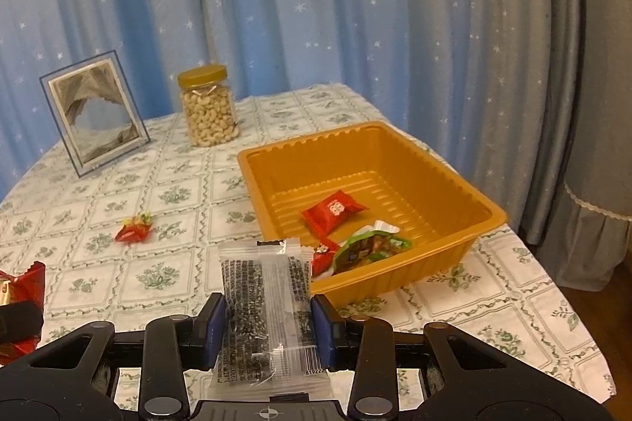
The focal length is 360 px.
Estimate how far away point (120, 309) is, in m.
0.355
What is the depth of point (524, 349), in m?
0.231
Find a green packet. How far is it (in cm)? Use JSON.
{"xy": [369, 247], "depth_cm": 34.5}
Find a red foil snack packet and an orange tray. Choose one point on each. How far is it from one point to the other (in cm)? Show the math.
Red foil snack packet: pixel (339, 205), depth ≈ 40.1 cm
Orange tray: pixel (406, 188), depth ≈ 42.5 cm
Difference across the image ≈ 9.4 cm
Depth difference = 42.5 - 40.1 = 2.4 cm
Straight-line distance = √(difference across the image² + depth difference²) = √(9.4² + 2.4²) = 9.7 cm
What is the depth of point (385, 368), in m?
0.069
